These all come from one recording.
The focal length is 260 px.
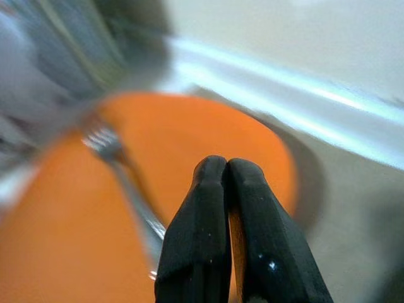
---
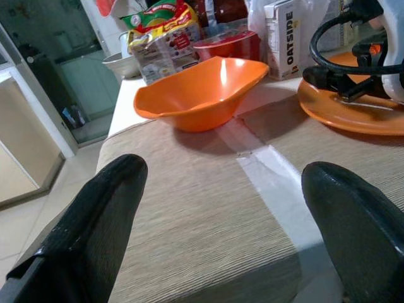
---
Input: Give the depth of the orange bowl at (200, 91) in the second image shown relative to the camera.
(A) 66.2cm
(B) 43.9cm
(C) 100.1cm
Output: (B) 43.9cm
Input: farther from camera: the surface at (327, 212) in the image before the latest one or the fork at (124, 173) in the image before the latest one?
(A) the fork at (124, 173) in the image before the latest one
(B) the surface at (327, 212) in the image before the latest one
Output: (A) the fork at (124, 173) in the image before the latest one
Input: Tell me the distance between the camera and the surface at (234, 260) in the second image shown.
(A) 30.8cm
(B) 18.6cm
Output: (B) 18.6cm
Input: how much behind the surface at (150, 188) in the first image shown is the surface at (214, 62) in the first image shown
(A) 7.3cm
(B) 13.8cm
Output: (A) 7.3cm
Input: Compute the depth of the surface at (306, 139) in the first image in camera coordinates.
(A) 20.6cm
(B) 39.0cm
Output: (A) 20.6cm
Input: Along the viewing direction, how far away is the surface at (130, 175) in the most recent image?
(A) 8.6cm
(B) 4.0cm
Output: (A) 8.6cm
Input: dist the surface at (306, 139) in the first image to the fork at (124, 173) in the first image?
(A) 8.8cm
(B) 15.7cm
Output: (B) 15.7cm
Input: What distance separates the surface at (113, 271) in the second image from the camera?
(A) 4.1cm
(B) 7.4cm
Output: (B) 7.4cm
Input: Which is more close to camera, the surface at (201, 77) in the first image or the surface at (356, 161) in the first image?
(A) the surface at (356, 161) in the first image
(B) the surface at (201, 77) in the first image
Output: (A) the surface at (356, 161) in the first image
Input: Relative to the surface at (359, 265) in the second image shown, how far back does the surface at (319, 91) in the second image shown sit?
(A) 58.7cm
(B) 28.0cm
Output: (B) 28.0cm
